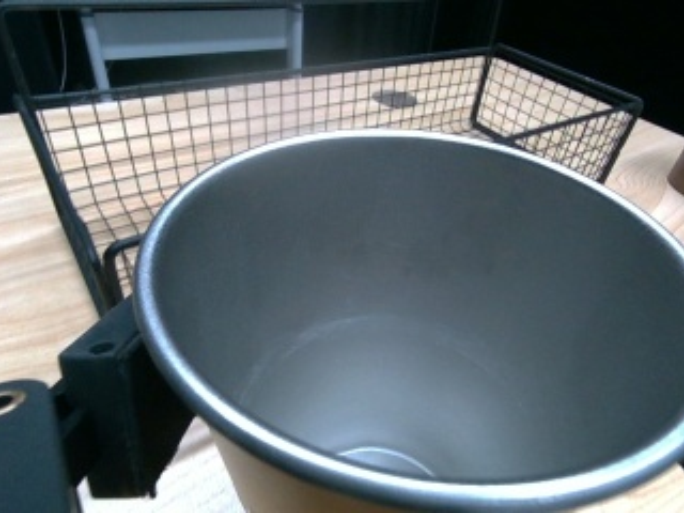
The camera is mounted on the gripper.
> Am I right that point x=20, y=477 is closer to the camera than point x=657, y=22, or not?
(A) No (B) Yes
B
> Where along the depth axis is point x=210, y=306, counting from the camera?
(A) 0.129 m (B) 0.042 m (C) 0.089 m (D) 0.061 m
C
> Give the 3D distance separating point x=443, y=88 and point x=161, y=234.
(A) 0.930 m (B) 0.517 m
B
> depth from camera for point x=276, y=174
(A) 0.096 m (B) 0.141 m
A
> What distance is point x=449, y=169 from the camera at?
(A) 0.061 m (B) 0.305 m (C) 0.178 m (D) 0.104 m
D
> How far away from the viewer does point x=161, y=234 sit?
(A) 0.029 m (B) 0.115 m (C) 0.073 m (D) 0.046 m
C
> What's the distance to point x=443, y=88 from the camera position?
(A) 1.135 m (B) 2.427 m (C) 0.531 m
C
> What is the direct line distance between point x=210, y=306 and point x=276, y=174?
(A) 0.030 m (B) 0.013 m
A
